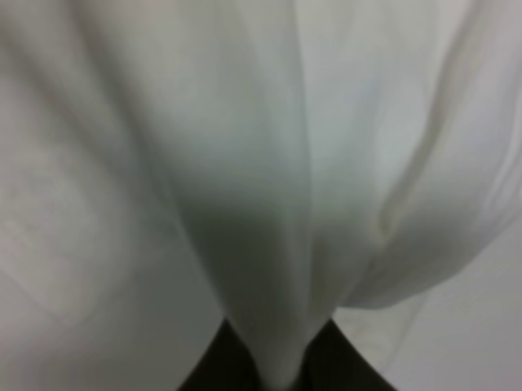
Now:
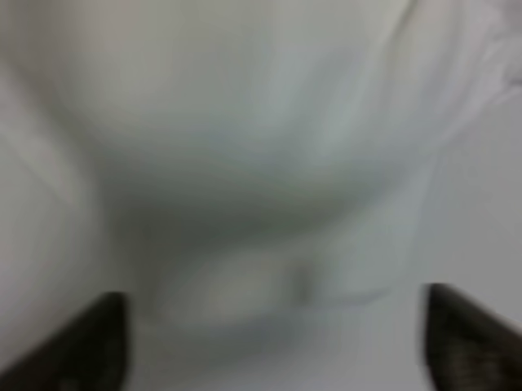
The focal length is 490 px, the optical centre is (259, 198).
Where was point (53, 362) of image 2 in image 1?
on the gripper
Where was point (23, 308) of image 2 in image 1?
out of view
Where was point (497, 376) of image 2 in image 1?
on the gripper
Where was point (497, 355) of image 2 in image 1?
on the gripper
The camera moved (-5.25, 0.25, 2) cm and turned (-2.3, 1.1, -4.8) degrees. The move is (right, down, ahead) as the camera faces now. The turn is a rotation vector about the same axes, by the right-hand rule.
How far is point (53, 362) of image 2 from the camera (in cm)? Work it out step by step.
Same point in image 1: it moves with the camera, so can't triangulate
Estimated depth ~ 9.6 cm
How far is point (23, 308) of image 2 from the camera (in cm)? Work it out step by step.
Same point in image 1: out of view, so can't triangulate
Estimated depth ~ 19.3 cm
